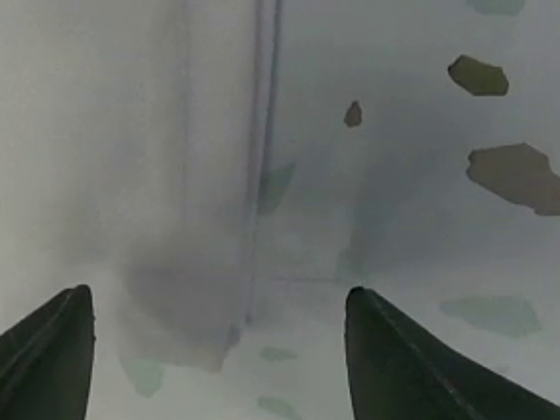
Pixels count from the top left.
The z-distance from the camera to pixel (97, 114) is 0.14m.
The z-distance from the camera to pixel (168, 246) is 0.16m.
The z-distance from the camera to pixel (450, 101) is 0.13m.
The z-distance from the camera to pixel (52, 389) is 0.11m.
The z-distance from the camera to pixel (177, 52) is 0.13m.
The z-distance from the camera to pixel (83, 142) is 0.14m.
